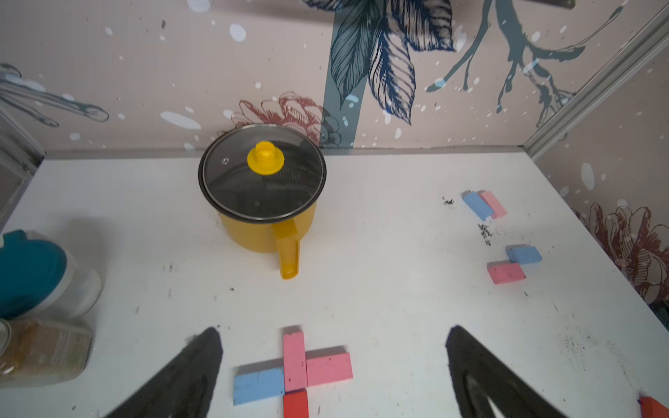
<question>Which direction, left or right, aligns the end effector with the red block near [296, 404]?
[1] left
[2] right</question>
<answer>[1] left</answer>
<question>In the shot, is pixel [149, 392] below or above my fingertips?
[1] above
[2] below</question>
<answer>[2] below</answer>
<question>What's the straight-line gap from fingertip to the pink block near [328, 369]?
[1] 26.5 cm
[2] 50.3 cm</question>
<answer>[1] 26.5 cm</answer>
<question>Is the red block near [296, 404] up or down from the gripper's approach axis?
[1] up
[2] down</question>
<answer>[2] down</answer>
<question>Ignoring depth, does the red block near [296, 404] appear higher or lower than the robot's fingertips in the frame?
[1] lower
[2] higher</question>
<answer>[1] lower</answer>
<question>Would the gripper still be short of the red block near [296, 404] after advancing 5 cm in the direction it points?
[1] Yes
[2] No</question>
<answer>[1] Yes</answer>
